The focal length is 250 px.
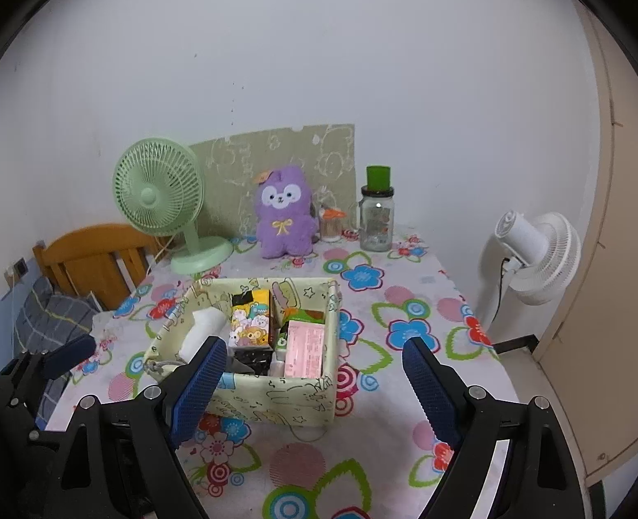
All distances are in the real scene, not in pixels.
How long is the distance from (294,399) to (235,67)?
0.686 metres

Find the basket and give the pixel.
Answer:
(275, 397)

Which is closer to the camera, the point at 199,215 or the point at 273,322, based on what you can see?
the point at 273,322

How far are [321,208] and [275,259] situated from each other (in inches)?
7.43

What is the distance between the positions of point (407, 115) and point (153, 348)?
2.270 ft

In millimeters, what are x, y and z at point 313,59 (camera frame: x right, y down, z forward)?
(-11, -485, 470)

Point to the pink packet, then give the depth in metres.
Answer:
[306,348], 0.253 metres

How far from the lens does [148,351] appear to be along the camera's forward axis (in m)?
0.210

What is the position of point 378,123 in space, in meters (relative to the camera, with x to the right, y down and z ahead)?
(0.148, -0.338, 0.555)

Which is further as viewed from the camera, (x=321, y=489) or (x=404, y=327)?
(x=404, y=327)

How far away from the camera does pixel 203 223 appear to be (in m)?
0.678

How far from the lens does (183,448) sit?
0.647 feet

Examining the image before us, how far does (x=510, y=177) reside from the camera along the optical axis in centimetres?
59.5

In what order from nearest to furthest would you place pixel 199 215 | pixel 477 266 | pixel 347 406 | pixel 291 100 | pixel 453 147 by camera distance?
pixel 347 406, pixel 291 100, pixel 453 147, pixel 199 215, pixel 477 266

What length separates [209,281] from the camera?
1.058ft

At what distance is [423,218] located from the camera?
2.213ft

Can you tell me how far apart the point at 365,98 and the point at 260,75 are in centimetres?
26.3

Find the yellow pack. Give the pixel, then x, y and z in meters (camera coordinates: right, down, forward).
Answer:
(251, 317), at (-0.079, 0.068, 0.284)

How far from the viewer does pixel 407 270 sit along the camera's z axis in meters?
0.490

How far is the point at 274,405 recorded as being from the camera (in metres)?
0.203
